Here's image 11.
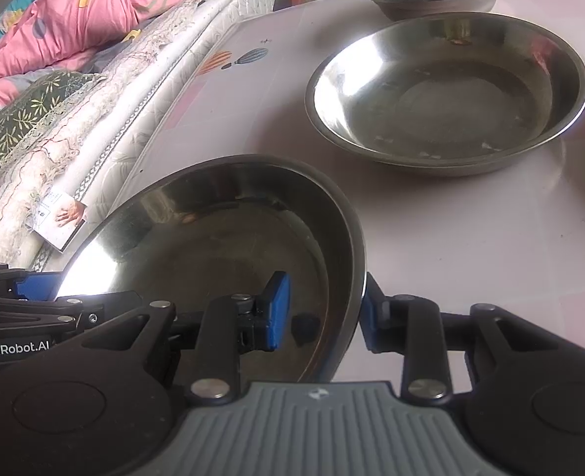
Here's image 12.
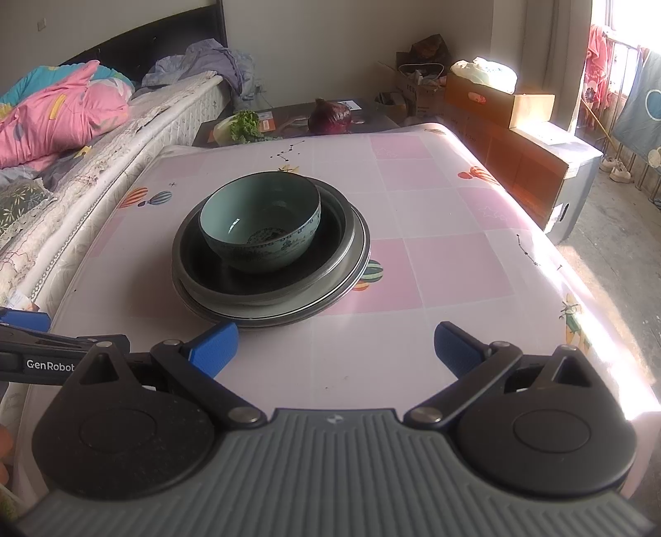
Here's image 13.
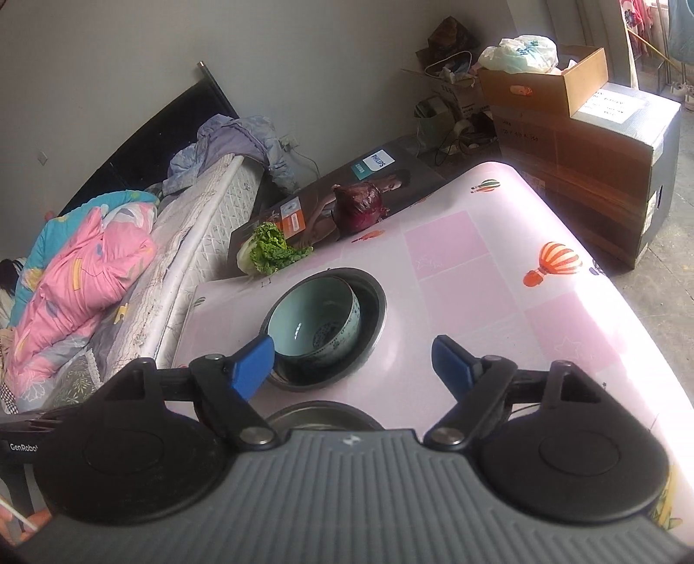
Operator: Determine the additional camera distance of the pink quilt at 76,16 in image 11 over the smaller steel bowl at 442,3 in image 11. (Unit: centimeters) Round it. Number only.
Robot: 36
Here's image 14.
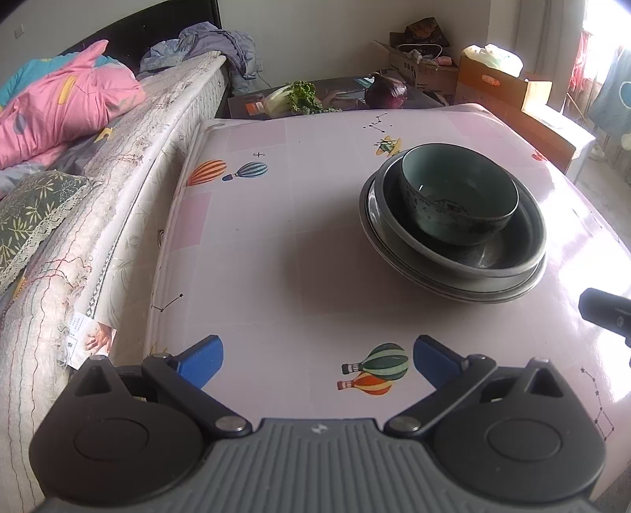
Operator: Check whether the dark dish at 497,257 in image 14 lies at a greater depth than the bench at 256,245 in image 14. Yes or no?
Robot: No.
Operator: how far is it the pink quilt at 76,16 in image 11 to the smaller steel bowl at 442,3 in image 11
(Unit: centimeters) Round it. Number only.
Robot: 78
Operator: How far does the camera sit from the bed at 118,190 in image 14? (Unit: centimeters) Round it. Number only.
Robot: 34
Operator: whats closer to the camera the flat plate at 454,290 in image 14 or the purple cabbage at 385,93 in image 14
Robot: flat plate
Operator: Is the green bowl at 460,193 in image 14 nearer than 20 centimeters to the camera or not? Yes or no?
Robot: No.
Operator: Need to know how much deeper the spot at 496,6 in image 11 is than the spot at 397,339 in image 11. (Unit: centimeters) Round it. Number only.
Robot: 21
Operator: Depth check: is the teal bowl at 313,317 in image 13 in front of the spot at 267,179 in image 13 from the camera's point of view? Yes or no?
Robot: Yes.
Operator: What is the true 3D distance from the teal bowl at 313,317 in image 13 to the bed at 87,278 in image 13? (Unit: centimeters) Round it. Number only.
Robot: 70
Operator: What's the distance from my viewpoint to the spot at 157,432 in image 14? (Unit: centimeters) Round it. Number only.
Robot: 5
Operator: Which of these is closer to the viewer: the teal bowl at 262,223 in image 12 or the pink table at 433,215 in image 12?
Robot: teal bowl
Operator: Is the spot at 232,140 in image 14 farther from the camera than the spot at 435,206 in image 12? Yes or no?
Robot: Yes.
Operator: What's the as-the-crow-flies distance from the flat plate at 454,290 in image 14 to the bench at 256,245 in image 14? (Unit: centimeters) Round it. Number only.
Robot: 19
